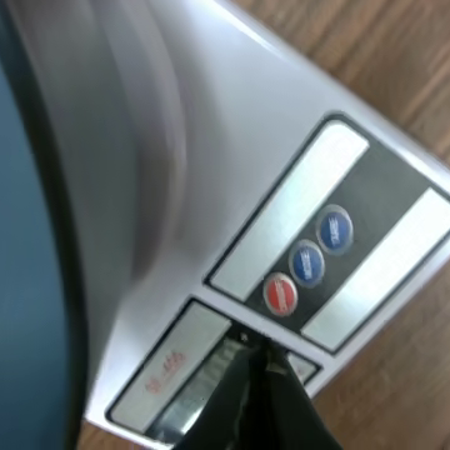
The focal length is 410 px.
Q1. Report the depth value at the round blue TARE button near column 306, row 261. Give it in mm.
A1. About 131 mm from the camera.

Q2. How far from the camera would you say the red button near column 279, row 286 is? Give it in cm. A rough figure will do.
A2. Maybe 13 cm.

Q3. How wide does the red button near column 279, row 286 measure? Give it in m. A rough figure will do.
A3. Looks like 0.01 m.

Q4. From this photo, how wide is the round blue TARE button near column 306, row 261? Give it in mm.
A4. 10 mm

